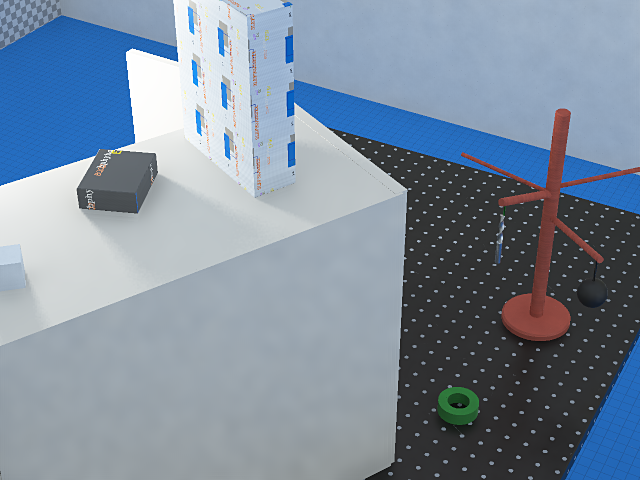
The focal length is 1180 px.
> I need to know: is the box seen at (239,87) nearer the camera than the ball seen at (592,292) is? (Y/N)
Y
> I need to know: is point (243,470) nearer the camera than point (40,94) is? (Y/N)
Y
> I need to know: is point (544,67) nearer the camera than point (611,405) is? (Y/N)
N
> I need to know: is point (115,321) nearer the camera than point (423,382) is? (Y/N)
Y
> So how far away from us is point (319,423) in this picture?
Measured from the camera, point (319,423) is 4.8 feet away.
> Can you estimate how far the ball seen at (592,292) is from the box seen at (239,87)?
The 3D distance between the box seen at (239,87) and the ball seen at (592,292) comes to 2.1 feet.
